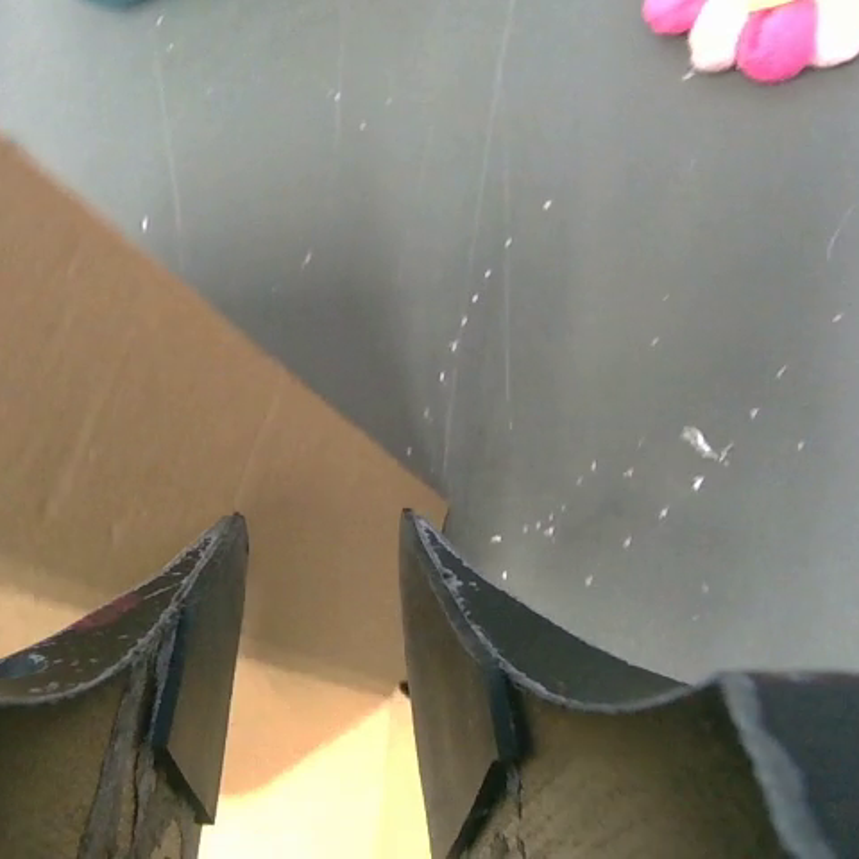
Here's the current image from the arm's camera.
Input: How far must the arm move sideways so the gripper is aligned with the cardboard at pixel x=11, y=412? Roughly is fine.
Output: left by 0.05 m
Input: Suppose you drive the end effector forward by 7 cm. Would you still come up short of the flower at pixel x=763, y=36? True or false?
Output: true
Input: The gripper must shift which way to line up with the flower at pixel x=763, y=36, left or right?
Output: right
